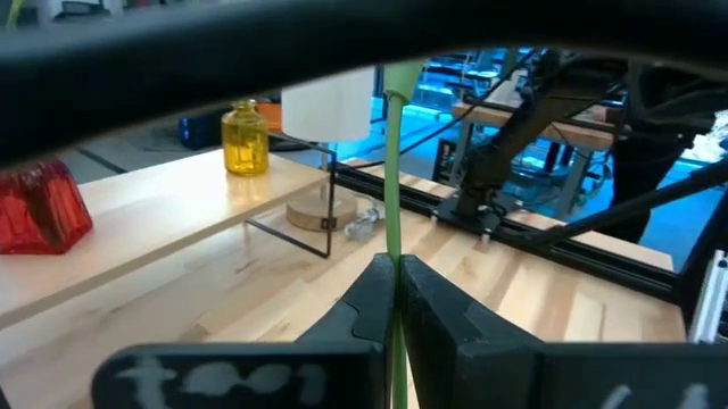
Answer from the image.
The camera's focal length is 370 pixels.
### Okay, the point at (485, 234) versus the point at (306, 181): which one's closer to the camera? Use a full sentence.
When the point at (485, 234) and the point at (306, 181) are compared by distance to the camera, the closer is the point at (306, 181).

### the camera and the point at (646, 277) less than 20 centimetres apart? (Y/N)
N

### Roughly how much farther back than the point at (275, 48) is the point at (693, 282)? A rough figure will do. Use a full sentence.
From the viewpoint, the point at (693, 282) is farther than the point at (275, 48) by approximately 50 centimetres.

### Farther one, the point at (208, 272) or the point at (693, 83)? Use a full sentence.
Out of the point at (208, 272) and the point at (693, 83), the one further from the camera is the point at (208, 272).

